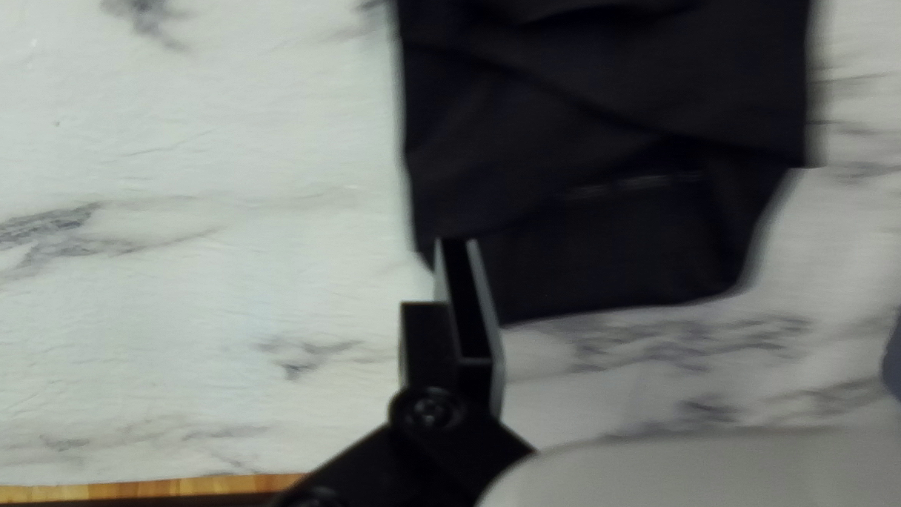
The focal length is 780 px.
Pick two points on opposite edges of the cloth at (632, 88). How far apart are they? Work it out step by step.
True size ≈ 17.3 cm
Opposite edges: (404, 88), (806, 88)
Apparent size = 806 - 404 = 402 px
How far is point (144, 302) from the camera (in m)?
0.346
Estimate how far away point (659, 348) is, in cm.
41.8
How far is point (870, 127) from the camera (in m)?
0.379
